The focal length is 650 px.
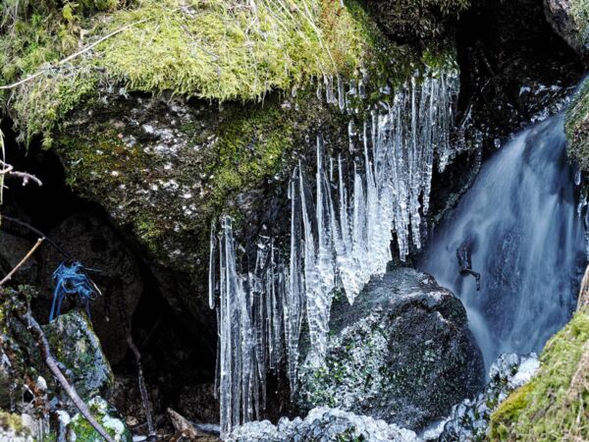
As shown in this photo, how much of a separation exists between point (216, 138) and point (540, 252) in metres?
2.32

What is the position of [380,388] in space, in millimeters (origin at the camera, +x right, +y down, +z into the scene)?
(509, 991, 3871)

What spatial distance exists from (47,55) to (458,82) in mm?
2624

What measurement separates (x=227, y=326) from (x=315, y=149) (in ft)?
3.83

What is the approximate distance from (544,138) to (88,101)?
3.05 metres

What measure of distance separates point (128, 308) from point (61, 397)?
1.40 m

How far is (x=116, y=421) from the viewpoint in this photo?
3195 millimetres

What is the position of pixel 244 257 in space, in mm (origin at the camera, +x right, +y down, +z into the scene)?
(-291, 216, 3840)

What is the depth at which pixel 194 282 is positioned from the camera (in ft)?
12.9

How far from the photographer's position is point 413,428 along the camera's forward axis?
387 cm

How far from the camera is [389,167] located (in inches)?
167

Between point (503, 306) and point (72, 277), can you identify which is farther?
point (503, 306)

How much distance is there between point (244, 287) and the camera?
3.87 meters

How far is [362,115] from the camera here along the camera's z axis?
4.03 metres

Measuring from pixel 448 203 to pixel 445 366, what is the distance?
1.40 meters

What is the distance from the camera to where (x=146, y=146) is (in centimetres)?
352

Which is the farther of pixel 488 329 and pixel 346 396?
pixel 488 329

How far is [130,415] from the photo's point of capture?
4.41 m

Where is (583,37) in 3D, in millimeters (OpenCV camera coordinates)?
(1887, -1195, 4266)

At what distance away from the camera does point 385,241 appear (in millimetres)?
4199

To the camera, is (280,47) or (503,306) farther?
(503,306)
